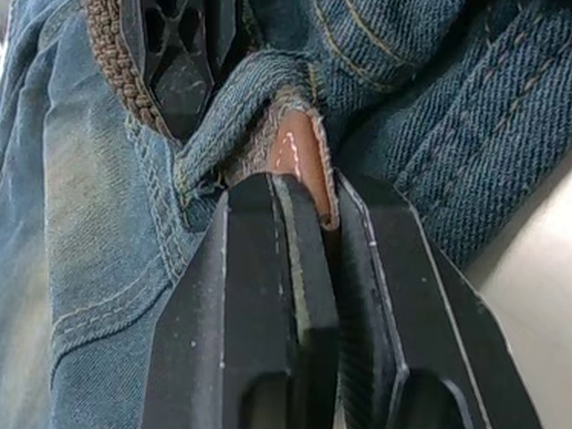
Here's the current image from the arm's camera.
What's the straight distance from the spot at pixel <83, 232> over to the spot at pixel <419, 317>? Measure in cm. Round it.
About 21 cm, straight-line.
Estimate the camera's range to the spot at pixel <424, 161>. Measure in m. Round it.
Estimated at 0.12 m.
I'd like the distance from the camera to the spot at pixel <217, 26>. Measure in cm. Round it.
It's roughly 15 cm from the lens.
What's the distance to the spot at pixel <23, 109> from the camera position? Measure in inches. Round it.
Estimated at 14 in.
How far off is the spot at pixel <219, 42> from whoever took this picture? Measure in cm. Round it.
That's 15 cm.
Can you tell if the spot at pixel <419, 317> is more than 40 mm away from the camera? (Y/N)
Y.
